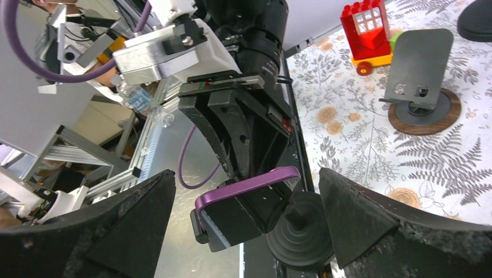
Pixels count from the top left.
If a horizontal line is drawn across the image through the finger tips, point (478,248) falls below it.
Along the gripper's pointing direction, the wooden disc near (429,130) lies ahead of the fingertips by 16.3 cm.
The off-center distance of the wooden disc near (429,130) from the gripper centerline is 26.4 cm to the right.
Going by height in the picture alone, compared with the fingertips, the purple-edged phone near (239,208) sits lower.
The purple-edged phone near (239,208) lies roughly 3.2 cm from the fingertips.
